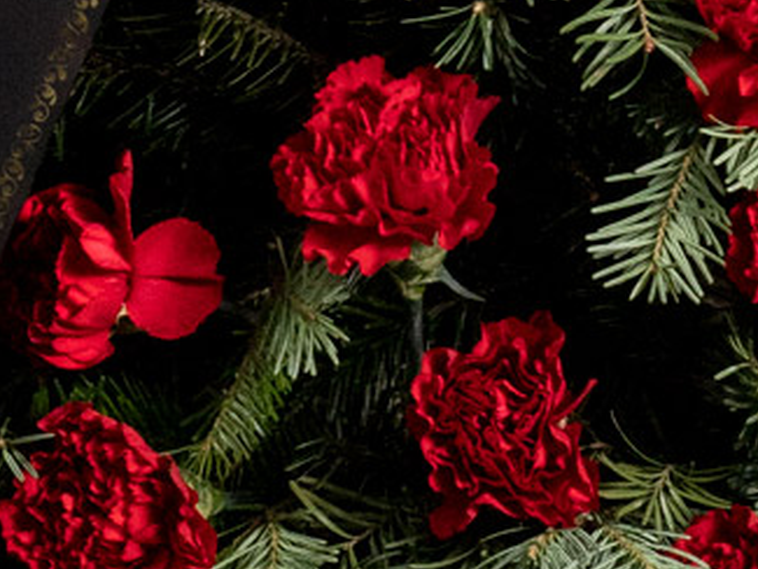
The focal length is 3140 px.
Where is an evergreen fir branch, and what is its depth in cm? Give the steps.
Pixel: (271, 369)
Edges: (199, 481), (330, 274)
Span in the image = √((330 - 199)² + (481 - 274)²) = 245 px
Actual span ≈ 6.4 cm
Depth = focal length · actual span / span in the image = 3140 · 6.4 / 245 = 82.0 cm
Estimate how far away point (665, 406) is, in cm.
86.5
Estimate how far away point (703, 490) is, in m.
0.827
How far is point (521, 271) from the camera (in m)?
0.855
